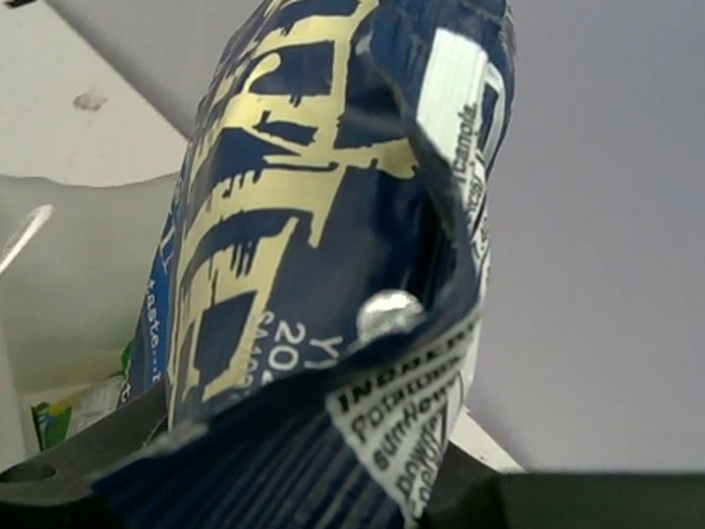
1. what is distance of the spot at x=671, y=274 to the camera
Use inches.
Approximately 16.7 inches
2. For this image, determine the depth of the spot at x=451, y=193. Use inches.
Approximately 2.7 inches
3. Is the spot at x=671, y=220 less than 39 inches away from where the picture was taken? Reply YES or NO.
YES
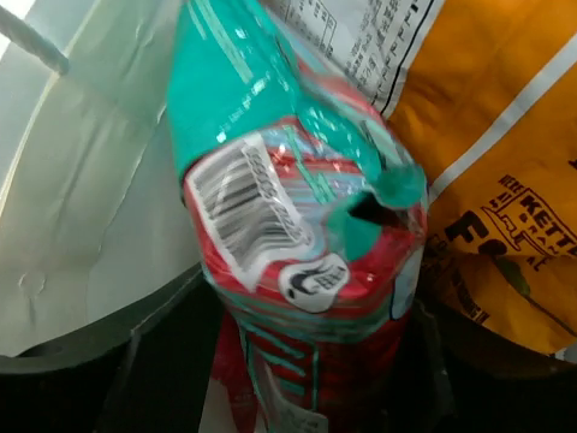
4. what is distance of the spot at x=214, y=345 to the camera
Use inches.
Approximately 5.5 inches
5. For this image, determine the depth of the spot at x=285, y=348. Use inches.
Approximately 3.5 inches
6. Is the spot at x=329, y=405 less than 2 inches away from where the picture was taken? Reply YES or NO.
NO
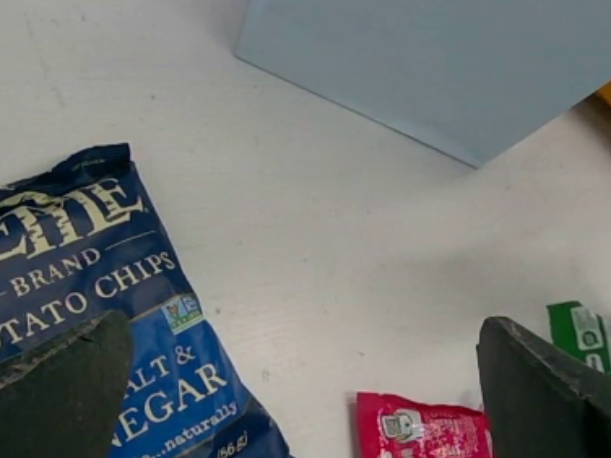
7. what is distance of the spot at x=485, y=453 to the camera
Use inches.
Approximately 15.0 inches
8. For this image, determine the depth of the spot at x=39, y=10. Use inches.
Approximately 15.1 inches
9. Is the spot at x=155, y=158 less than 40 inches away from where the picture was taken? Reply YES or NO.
YES
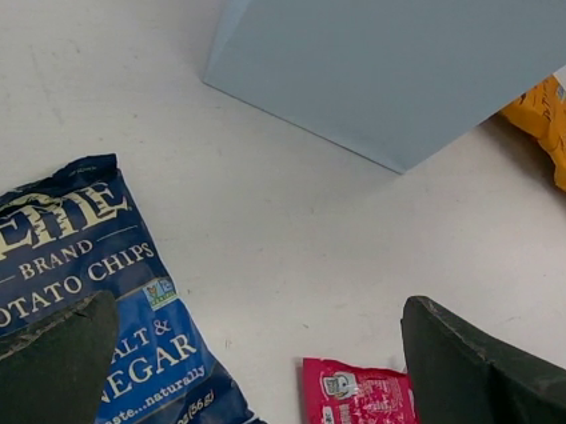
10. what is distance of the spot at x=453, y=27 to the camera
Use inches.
Approximately 14.1 inches
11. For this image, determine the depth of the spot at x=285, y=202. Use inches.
Approximately 16.8 inches
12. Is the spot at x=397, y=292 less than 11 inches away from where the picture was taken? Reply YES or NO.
NO
